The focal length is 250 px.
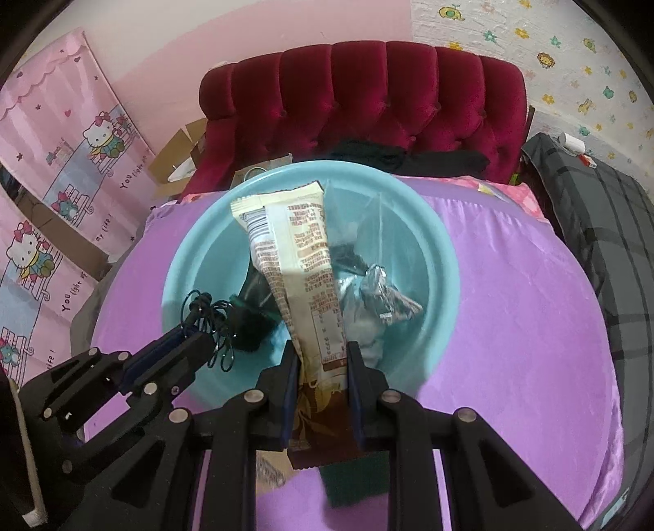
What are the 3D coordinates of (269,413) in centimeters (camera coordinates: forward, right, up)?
(7.4, -1.7, -4.3)

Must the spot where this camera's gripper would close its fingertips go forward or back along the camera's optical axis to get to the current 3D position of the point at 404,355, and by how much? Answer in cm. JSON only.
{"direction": "forward", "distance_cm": 5.2}

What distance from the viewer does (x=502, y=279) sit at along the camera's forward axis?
0.248 metres

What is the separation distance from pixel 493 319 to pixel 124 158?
1.499 m

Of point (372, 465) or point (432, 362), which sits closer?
point (432, 362)

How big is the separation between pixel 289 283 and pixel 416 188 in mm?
301

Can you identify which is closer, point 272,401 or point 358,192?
point 272,401

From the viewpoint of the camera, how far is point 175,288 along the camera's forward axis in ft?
0.725

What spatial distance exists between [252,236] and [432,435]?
116 millimetres

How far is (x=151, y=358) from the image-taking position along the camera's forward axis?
106mm

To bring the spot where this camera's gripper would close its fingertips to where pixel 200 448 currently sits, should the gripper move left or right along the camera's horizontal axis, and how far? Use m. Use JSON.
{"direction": "left", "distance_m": 0.041}

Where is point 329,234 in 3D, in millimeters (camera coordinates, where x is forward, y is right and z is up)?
(303, 8, 59)

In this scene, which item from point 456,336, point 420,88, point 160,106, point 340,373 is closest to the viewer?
point 340,373

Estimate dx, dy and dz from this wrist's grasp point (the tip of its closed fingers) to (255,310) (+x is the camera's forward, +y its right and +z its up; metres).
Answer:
(0.100, -0.064, 0.011)

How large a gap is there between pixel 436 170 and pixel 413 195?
0.585 meters

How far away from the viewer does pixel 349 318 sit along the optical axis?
0.228 meters

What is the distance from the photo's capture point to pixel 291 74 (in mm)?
631

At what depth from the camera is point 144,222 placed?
395 mm

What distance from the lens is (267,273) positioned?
0.387 ft

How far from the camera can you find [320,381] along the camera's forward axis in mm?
109

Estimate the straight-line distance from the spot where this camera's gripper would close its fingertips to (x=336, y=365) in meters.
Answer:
0.021

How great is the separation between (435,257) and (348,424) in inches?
5.86

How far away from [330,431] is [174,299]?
191 mm

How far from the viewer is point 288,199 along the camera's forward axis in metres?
0.133

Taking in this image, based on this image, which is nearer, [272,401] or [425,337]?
[272,401]

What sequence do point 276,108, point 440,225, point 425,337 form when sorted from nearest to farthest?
point 425,337, point 440,225, point 276,108

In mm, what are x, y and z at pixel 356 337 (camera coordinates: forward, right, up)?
(226, 31, -49)
